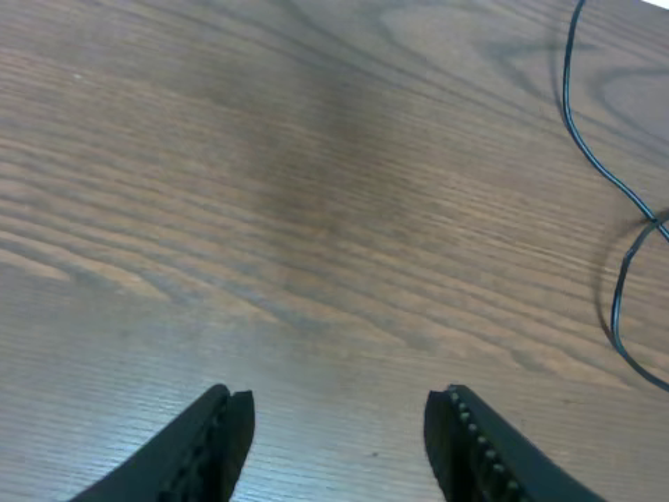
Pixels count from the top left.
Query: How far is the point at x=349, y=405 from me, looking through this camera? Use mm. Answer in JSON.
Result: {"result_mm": 300}
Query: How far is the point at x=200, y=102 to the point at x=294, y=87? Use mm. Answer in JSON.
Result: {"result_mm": 69}
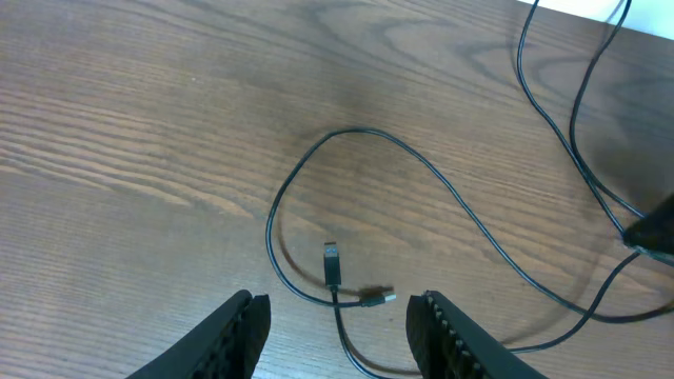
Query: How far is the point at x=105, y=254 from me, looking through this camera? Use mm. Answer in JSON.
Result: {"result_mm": 312}
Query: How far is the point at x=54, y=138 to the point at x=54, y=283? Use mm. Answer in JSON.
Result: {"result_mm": 139}
